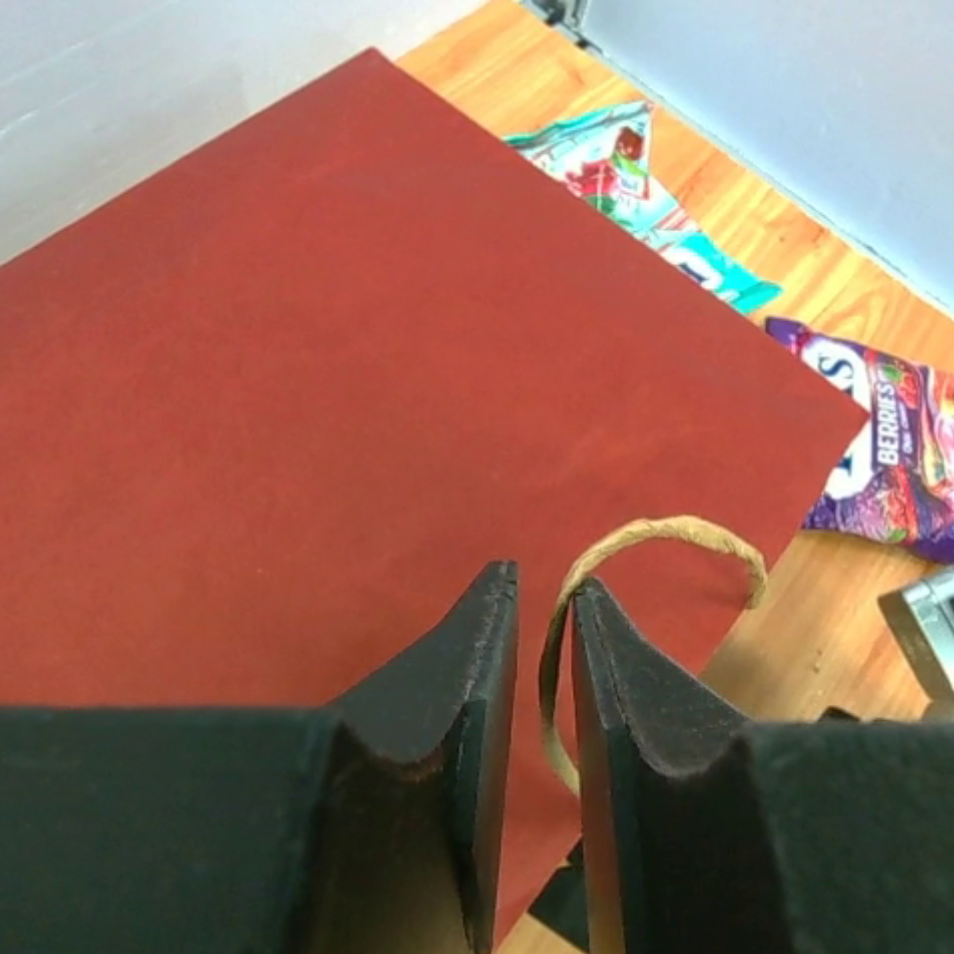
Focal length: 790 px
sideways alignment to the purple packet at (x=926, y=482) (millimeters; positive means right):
+201
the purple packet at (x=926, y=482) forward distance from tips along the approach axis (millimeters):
193
